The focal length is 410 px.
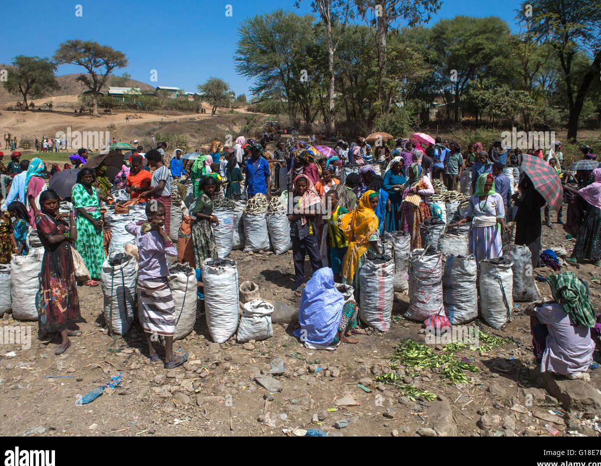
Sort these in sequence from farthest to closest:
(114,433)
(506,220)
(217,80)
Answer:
(217,80) → (506,220) → (114,433)

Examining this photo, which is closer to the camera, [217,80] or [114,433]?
[114,433]

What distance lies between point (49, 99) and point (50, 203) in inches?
2345

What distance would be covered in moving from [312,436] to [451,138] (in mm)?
17941

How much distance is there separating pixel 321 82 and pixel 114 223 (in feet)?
80.1

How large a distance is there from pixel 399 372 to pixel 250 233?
3681mm

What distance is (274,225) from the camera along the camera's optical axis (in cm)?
671

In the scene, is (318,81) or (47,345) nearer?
(47,345)

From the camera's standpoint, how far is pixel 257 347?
412 cm

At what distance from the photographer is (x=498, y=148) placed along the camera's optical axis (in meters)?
9.41

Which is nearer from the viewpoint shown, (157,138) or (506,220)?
(506,220)

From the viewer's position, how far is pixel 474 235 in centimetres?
533

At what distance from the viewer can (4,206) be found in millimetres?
7236

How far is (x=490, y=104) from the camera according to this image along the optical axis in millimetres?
20817

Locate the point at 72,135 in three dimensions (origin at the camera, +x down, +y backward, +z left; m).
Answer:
(-6.78, -28.43, 15.78)

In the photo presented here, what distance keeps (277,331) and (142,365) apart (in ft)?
4.53

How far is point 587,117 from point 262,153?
1305 inches

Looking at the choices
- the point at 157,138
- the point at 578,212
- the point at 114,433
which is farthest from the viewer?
the point at 157,138

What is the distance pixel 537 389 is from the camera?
3.39 meters

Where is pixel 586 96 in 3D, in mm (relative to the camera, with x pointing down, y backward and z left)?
(-7759, -22962, -16210)

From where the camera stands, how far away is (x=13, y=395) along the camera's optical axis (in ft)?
11.2

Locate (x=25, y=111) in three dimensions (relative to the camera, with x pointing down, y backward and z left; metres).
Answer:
(-10.80, -36.40, 24.36)

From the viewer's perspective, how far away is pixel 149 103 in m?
42.2
